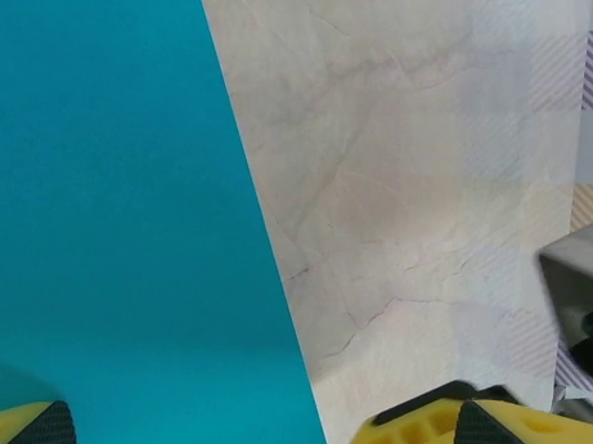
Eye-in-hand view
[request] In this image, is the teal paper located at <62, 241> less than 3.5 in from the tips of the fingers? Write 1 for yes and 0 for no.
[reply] 1
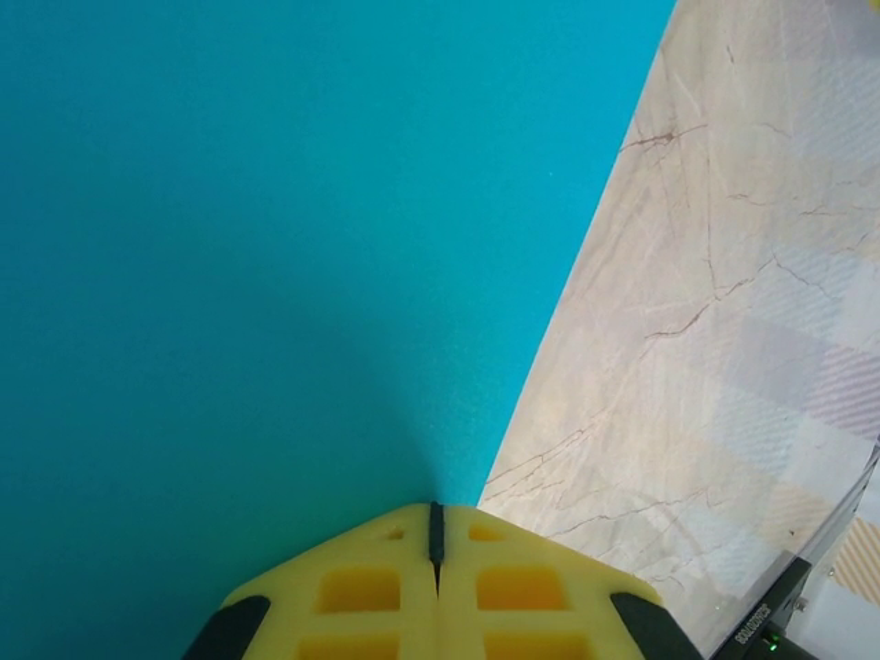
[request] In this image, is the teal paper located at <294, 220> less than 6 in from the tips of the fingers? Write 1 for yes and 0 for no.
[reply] 1
